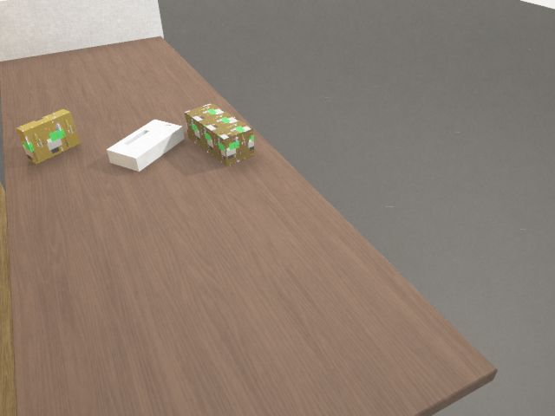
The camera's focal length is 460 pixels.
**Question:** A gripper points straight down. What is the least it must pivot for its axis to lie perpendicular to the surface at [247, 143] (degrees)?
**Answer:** 90

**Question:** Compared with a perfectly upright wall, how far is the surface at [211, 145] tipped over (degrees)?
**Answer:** 0

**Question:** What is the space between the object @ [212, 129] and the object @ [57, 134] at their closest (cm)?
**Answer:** 28.5

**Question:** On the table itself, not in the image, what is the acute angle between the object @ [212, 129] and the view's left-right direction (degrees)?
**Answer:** 52

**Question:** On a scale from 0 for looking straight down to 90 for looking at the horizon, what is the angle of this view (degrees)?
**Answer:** 53

